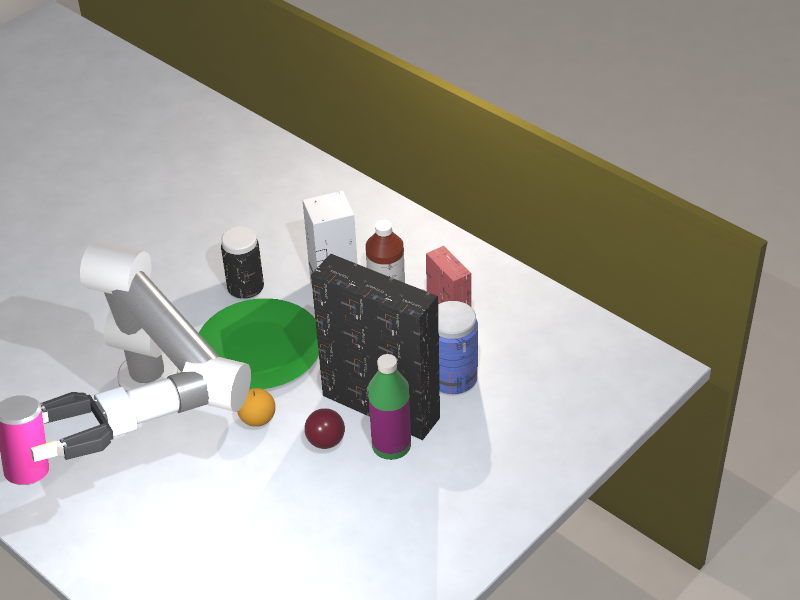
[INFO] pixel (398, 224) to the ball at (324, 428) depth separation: 45 centimeters
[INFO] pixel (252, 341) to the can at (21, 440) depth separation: 49 centimeters
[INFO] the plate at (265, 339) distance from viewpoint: 258 centimeters
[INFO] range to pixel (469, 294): 247 centimeters
